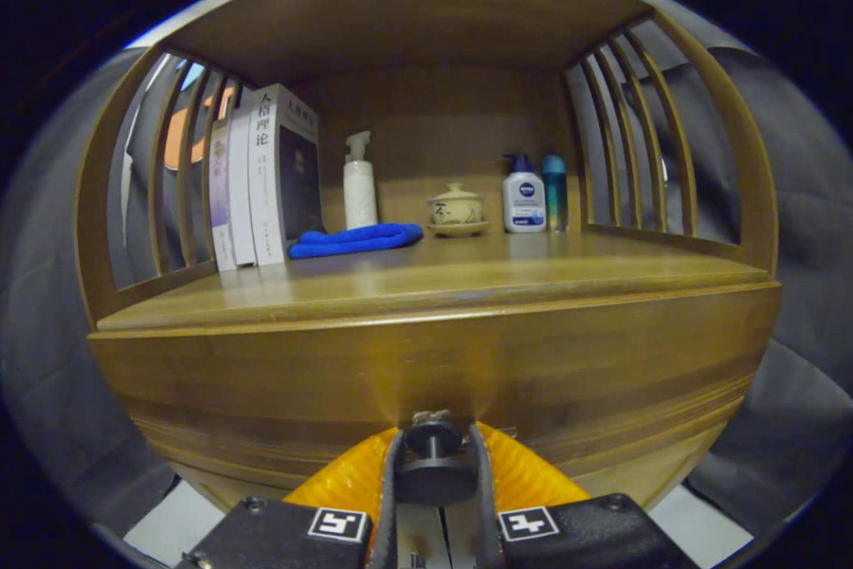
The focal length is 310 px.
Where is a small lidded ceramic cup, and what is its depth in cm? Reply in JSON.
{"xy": [456, 209], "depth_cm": 37.0}
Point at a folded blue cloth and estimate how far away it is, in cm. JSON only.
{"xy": [355, 240], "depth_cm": 31.7}
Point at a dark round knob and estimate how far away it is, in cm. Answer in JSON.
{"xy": [434, 438], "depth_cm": 12.7}
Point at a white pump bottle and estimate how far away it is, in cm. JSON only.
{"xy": [523, 196], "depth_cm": 40.2}
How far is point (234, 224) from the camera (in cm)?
28.3
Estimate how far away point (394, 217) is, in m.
0.444
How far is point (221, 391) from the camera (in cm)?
13.2
